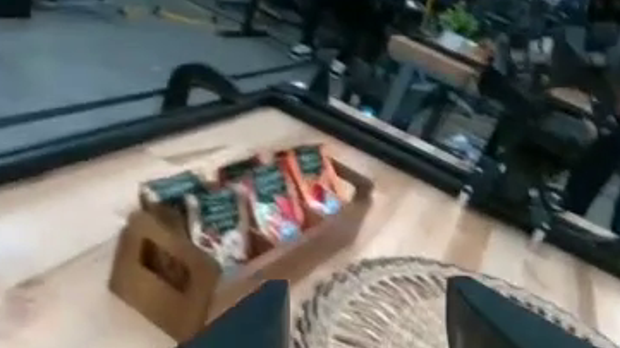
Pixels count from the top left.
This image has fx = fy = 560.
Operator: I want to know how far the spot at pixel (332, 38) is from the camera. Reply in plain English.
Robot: 4.27 m, roughly.
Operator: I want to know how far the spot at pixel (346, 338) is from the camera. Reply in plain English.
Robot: 0.39 m, roughly.
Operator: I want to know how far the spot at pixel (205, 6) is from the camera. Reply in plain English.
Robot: 4.88 m, roughly.
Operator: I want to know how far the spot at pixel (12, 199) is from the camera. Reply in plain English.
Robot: 0.42 m, roughly.
